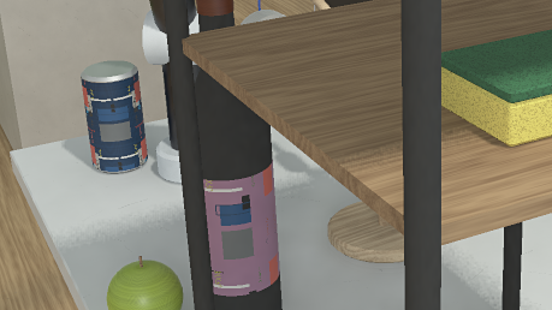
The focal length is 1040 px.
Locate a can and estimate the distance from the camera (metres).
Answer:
(114, 117), 1.197 metres

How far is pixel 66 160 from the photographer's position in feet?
4.186

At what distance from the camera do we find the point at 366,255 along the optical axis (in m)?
1.007

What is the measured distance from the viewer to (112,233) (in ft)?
3.601

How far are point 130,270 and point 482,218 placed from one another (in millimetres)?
528

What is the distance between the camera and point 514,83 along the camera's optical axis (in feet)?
1.579

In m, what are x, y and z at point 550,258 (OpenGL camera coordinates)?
(0.264, -0.100, -0.998)

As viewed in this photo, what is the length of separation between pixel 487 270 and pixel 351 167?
54.7cm

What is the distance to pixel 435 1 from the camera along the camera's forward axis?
1.220 ft

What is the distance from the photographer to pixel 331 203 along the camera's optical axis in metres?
1.130

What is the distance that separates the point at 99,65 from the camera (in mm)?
1220

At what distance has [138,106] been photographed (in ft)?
3.988

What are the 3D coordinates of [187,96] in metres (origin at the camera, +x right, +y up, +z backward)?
(-0.058, 0.038, -0.679)

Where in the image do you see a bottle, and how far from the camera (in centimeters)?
[237, 192], 85.8 centimeters
